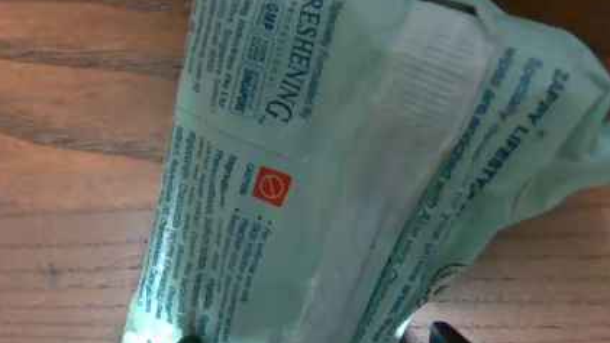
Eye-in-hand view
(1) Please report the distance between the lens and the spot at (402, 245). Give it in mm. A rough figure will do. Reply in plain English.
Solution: Around 73 millimeters.
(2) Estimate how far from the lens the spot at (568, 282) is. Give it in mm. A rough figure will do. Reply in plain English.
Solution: It's roughly 103 millimeters from the lens.
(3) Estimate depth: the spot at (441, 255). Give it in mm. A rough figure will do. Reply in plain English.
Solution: About 75 millimeters from the camera.
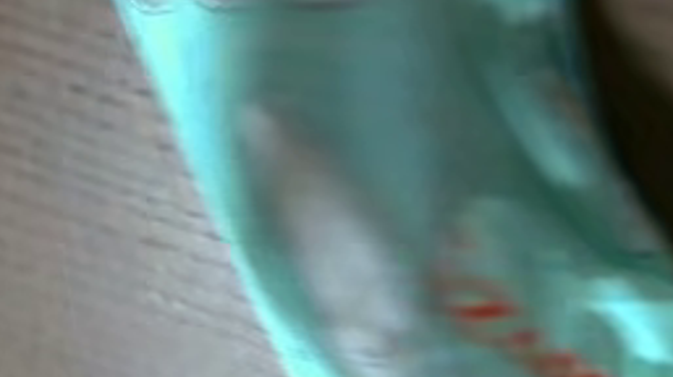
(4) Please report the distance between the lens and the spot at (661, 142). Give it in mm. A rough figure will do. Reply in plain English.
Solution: Around 117 millimeters.
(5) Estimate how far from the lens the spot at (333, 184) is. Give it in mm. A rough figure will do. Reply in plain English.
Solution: It's roughly 88 millimeters from the lens.
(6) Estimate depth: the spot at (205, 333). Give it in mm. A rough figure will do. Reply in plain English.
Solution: About 153 millimeters from the camera.
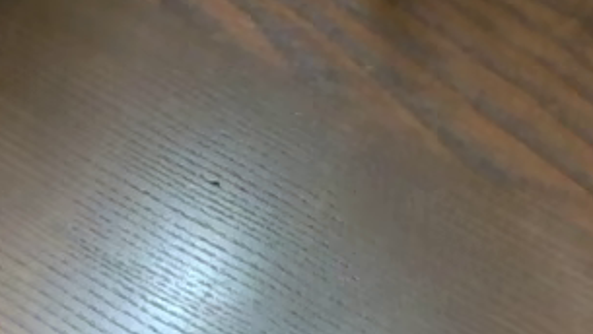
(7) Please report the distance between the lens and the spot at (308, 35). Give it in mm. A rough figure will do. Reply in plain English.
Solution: Around 250 millimeters.
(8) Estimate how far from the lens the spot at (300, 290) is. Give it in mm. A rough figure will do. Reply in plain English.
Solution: It's roughly 267 millimeters from the lens.
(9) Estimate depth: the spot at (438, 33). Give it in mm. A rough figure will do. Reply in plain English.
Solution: About 245 millimeters from the camera.
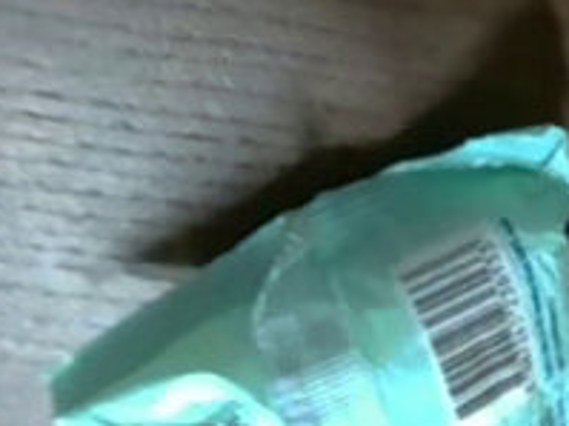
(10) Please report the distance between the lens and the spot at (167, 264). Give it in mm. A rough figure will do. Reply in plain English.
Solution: Around 154 millimeters.
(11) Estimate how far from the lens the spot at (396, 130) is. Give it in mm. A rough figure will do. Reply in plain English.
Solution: It's roughly 144 millimeters from the lens.
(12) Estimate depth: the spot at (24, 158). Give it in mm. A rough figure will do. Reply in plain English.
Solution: About 145 millimeters from the camera.
